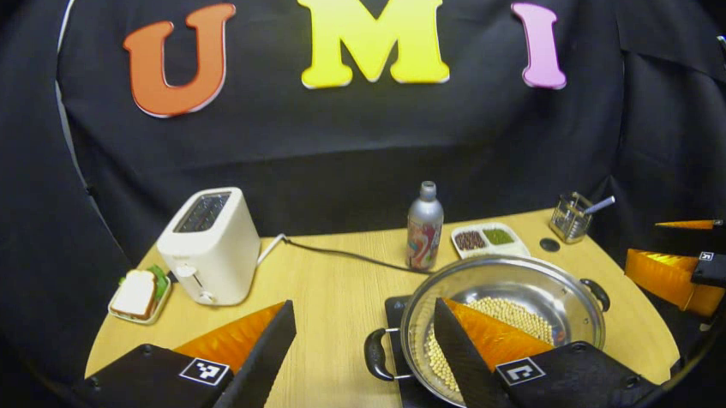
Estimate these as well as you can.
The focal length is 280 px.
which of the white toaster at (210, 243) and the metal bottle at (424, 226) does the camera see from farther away metal bottle
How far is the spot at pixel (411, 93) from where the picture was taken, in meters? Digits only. 0.444
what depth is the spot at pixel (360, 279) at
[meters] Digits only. 0.408
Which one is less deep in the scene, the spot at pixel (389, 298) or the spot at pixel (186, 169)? spot at pixel (389, 298)
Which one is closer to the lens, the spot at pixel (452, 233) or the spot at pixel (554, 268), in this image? spot at pixel (554, 268)
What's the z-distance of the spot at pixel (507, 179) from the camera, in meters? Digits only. 0.545
